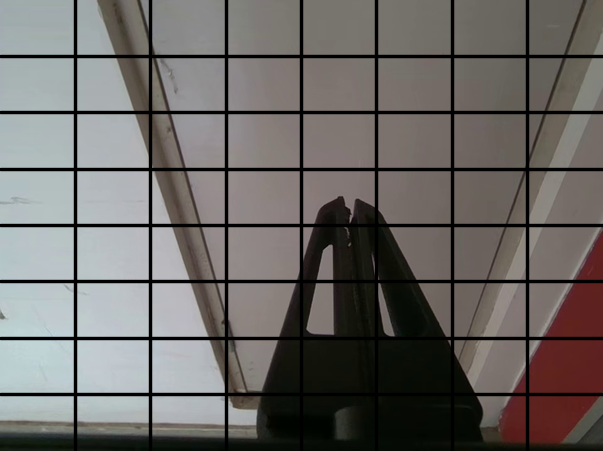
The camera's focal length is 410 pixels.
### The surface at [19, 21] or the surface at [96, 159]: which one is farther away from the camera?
the surface at [96, 159]

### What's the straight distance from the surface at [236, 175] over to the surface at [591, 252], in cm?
54.3 cm

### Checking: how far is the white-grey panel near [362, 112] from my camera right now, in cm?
52.9 cm

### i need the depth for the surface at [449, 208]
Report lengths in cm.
61.6 cm

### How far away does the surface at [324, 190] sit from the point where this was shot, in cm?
60.7 cm

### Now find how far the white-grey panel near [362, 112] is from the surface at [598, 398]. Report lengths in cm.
54.1 cm

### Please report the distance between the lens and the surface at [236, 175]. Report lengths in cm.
59.9 cm

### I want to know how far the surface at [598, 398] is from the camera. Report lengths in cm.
58.1 cm

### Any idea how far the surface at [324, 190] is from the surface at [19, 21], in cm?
41.3 cm

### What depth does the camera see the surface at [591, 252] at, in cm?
59.9 cm

